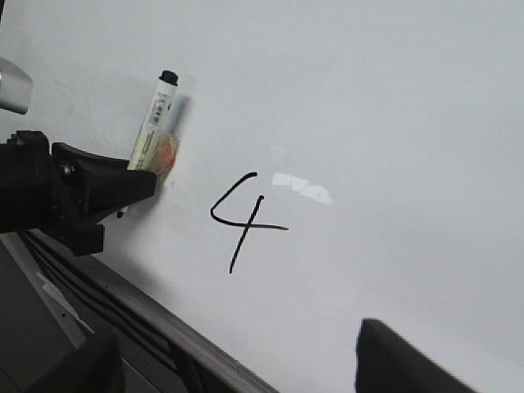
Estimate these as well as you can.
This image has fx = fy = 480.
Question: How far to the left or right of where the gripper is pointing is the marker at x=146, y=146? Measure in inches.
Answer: left by 2.8

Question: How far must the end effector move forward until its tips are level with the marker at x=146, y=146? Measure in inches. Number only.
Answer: 11.5

